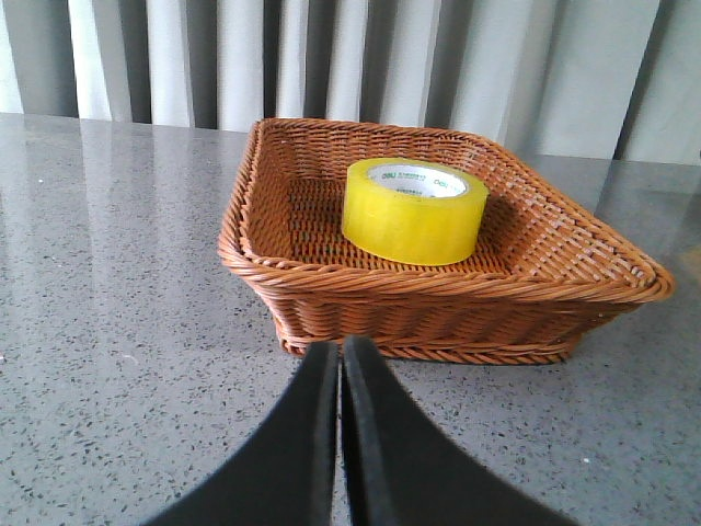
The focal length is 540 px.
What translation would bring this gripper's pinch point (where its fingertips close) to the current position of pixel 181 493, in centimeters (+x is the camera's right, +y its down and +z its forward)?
(-7.0, 7.2, 11.1)

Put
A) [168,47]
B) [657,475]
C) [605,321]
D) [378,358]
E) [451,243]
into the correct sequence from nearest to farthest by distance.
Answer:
[378,358] < [657,475] < [605,321] < [451,243] < [168,47]

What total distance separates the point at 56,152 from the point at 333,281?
0.473 m

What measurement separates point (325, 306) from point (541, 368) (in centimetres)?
14.3

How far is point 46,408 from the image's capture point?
0.864 feet

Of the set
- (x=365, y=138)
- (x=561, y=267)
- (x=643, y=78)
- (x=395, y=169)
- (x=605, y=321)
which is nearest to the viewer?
(x=605, y=321)

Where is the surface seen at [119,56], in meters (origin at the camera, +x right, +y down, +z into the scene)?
(-0.297, -0.238, 0.701)

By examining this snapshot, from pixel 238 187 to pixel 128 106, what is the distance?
17.98 inches

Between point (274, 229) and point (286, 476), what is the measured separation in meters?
0.334

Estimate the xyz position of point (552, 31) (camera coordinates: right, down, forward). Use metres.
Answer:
(0.279, -0.290, 0.752)

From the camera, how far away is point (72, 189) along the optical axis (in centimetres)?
51.0

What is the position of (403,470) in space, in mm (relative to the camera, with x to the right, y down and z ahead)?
(6, 28, 66)

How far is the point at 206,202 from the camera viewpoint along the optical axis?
51.4 cm

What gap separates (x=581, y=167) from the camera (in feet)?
2.487

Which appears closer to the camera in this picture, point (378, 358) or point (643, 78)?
point (378, 358)

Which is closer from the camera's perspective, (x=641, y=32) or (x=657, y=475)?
(x=657, y=475)

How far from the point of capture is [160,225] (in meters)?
0.459

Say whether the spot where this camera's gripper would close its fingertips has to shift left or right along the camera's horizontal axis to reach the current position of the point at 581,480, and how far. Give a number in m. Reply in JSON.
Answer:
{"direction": "right", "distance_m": 0.108}

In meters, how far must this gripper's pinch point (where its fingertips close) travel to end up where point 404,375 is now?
0.203

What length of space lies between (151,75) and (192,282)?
43.8 cm

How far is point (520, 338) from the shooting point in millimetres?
315

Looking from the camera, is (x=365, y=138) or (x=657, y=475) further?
(x=365, y=138)

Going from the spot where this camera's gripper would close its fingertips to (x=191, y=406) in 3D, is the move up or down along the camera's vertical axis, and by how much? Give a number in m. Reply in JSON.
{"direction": "down", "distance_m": 0.050}

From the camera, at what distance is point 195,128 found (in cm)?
74.3

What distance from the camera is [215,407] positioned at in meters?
0.275

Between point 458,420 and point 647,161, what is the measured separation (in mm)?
690

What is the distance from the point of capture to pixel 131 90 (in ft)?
2.389
